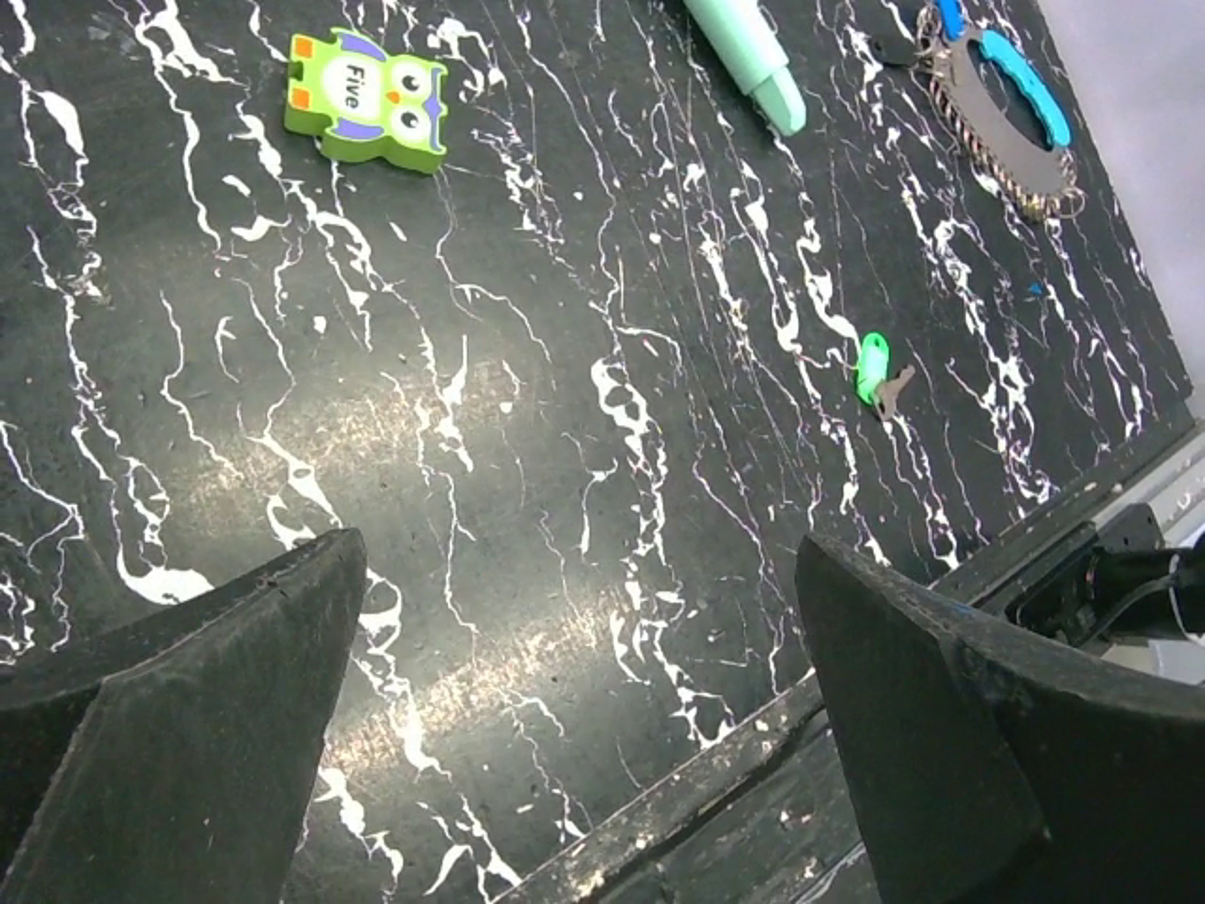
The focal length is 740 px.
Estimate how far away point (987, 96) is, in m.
0.580
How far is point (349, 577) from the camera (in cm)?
14.0
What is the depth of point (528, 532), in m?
0.347
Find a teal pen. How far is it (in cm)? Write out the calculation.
Location: (784, 102)
Opposite edges: (731, 72), (779, 42)
Size in the image = √((779 − 731)² + (72 − 42)²) = 57 px
Actual size ≈ 3.2 cm
Depth = focal length × actual size ÷ size in the image = 740 × 3.2 ÷ 57 = 41.5 cm
